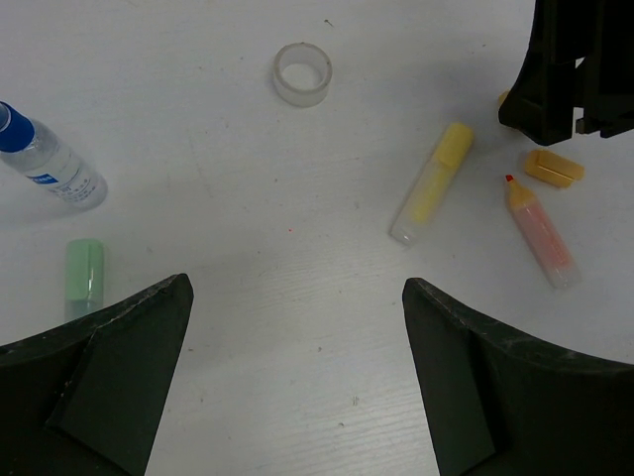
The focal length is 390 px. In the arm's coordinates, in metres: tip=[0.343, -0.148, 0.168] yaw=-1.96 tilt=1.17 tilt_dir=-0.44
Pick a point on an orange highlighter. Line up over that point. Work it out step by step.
Orange highlighter: pixel (549, 248)
Where the gripper would land: (279, 319)
Error right in the image: about 0.219 m
Error up in the image: about 0.059 m
Image right, in the arm's axes = (cos(yaw), sin(yaw)) = (cos(-1.96), sin(-1.96)) = (-0.379, -0.925)
Image up, in the arm's axes = (-sin(yaw), cos(yaw)) = (0.925, -0.379)
Move = error right * image right + error up * image up = 0.219 * (-0.379, -0.925) + 0.059 * (0.925, -0.379) = (-0.028, -0.225) m
Goal = tip + move = (0.343, -0.148) + (-0.028, -0.225) = (0.315, -0.373) m
Length of the move = sqrt((-0.028)^2 + (-0.225)^2) = 0.227 m
Lined up already (within 0.02 m)? 0.227 >= 0.02, so no
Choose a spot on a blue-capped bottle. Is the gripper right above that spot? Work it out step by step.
Blue-capped bottle: pixel (32, 149)
Where the gripper would land: (279, 319)
Error right in the image: about -0.146 m
Error up in the image: about 0.085 m
Image right, in the arm's axes = (cos(yaw), sin(yaw)) = (cos(-1.96), sin(-1.96)) = (-0.379, -0.925)
Image up, in the arm's axes = (-sin(yaw), cos(yaw)) = (0.925, -0.379)
Move = error right * image right + error up * image up = -0.146 * (-0.379, -0.925) + 0.085 * (0.925, -0.379) = (0.134, 0.103) m
Goal = tip + move = (0.343, -0.148) + (0.134, 0.103) = (0.477, -0.045) m
Length of the move = sqrt(0.134^2 + 0.103^2) = 0.169 m
Lined up (within 0.02 m)? 0.169 >= 0.02, so no
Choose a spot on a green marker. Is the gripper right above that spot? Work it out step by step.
Green marker: pixel (84, 253)
Where the gripper would land: (279, 319)
Error right in the image: about -0.141 m
Error up in the image: about 0.043 m
Image right, in the arm's axes = (cos(yaw), sin(yaw)) = (cos(-1.96), sin(-1.96)) = (-0.379, -0.925)
Image up, in the arm's axes = (-sin(yaw), cos(yaw)) = (0.925, -0.379)
Move = error right * image right + error up * image up = -0.141 * (-0.379, -0.925) + 0.043 * (0.925, -0.379) = (0.093, 0.114) m
Goal = tip + move = (0.343, -0.148) + (0.093, 0.114) = (0.436, -0.034) m
Length of the move = sqrt(0.093^2 + 0.114^2) = 0.147 m
Lined up (within 0.02 m)? 0.147 >= 0.02, so no
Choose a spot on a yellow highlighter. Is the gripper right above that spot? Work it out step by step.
Yellow highlighter: pixel (441, 168)
Where the gripper would land: (279, 319)
Error right in the image: about 0.129 m
Error up in the image: about 0.123 m
Image right, in the arm's axes = (cos(yaw), sin(yaw)) = (cos(-1.96), sin(-1.96)) = (-0.379, -0.925)
Image up, in the arm's axes = (-sin(yaw), cos(yaw)) = (0.925, -0.379)
Move = error right * image right + error up * image up = 0.129 * (-0.379, -0.925) + 0.123 * (0.925, -0.379) = (0.065, -0.166) m
Goal = tip + move = (0.343, -0.148) + (0.065, -0.166) = (0.408, -0.314) m
Length of the move = sqrt(0.065^2 + (-0.166)^2) = 0.178 m
Lined up (within 0.02 m)? 0.178 >= 0.02, so no
